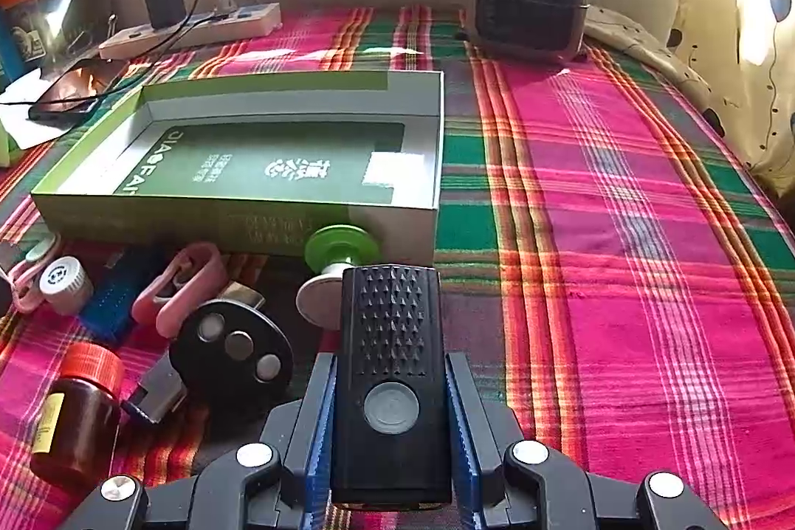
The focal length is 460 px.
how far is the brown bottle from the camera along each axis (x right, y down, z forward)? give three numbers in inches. [-4.3, 2.3, 5.0]
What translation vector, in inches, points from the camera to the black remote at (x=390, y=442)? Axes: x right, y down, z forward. [0.0, 1.7, 3.7]
